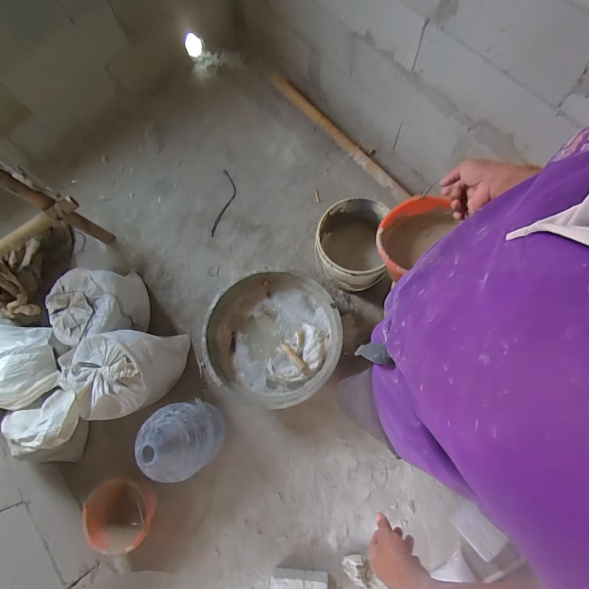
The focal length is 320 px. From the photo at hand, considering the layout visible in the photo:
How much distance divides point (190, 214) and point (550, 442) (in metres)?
1.54

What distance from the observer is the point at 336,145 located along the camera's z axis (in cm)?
148.3

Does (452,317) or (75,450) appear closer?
(452,317)

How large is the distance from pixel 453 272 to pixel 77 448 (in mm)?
1436

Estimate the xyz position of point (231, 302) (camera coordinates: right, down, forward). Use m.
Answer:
(-0.254, 0.032, 1.302)

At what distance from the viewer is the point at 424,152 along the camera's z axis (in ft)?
4.11

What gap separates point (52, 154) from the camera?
5.033ft

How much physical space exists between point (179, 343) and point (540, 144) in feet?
4.37

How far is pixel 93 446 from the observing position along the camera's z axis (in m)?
1.23

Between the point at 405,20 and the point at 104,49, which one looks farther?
the point at 104,49

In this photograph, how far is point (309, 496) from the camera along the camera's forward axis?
1.16 metres

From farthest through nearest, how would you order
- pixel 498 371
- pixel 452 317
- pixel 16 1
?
pixel 16 1 → pixel 452 317 → pixel 498 371

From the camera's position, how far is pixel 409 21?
92.2 cm

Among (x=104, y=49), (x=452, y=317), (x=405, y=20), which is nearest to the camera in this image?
(x=452, y=317)

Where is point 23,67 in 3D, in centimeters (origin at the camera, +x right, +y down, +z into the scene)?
(-105.4, -88.1, 124.9)

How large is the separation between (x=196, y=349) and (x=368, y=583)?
1015mm

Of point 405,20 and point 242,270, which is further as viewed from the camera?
point 242,270

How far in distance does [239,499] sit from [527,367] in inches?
50.33

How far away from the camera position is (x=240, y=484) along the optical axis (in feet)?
3.92

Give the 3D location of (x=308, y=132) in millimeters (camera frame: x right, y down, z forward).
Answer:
(67, -779, 1550)

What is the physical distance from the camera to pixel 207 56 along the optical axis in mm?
1663

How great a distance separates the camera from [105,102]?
4.972 feet

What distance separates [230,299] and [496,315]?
1.17 metres
